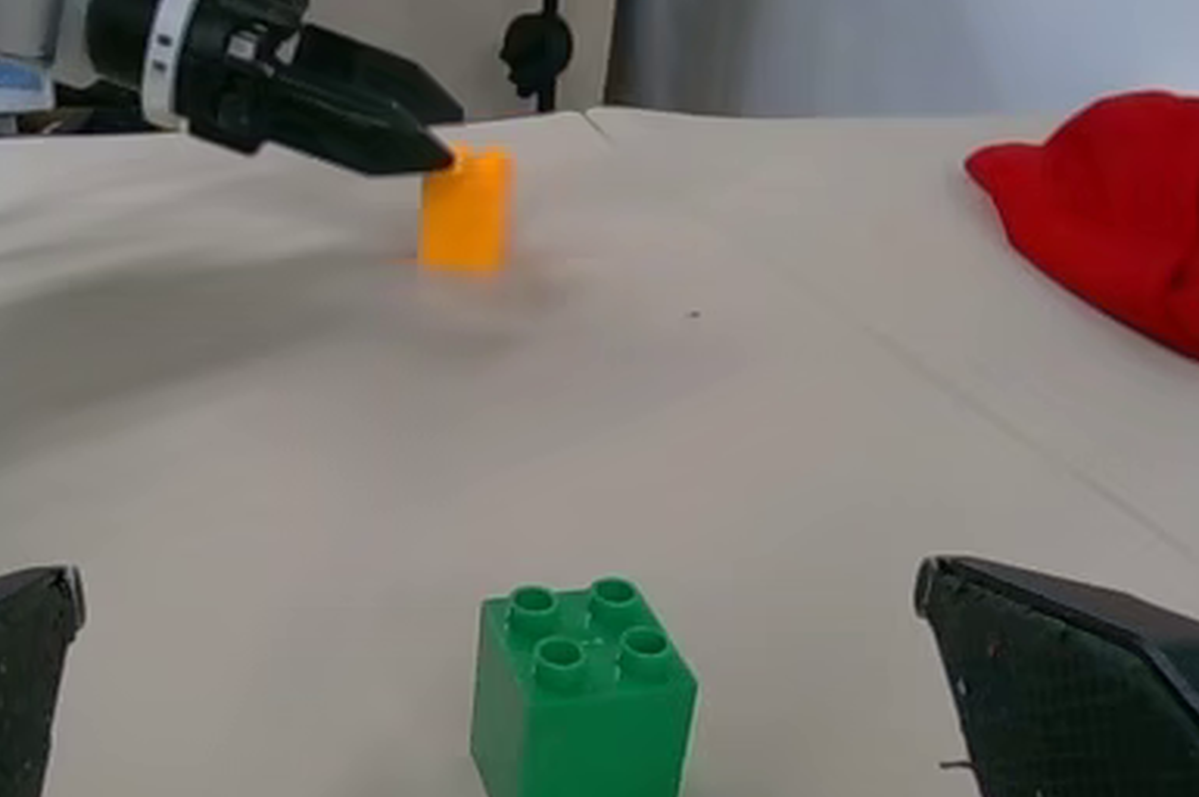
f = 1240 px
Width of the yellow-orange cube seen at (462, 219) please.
3 cm
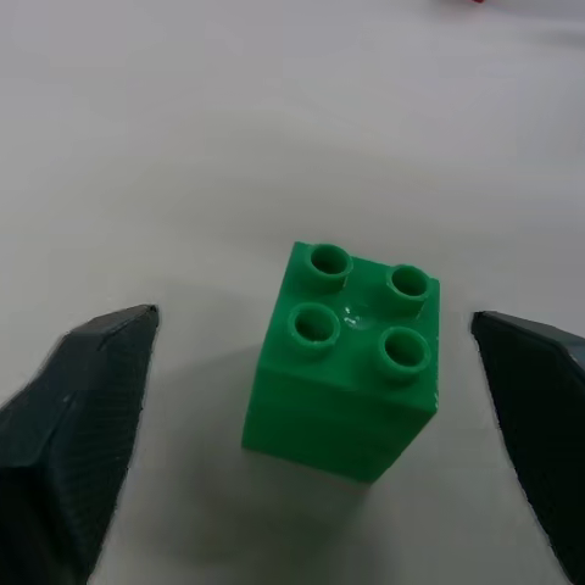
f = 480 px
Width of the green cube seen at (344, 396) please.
3 cm
